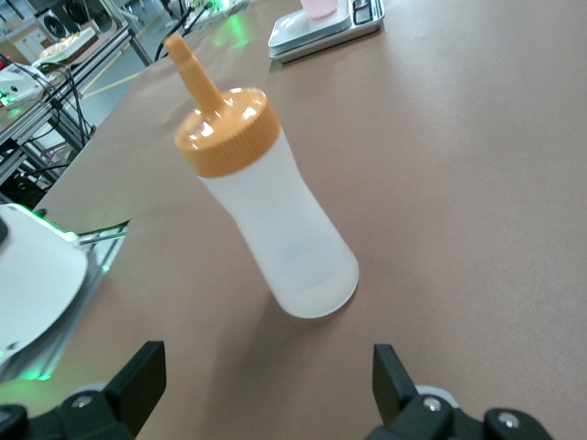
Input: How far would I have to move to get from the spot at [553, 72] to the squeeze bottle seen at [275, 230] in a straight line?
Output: It's about 33.7 centimetres.
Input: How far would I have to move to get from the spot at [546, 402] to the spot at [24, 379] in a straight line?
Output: It's about 42.2 centimetres.
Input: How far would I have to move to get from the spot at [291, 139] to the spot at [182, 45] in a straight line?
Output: It's about 29.6 centimetres.
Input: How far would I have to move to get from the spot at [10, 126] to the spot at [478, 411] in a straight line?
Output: It's about 155.0 centimetres.
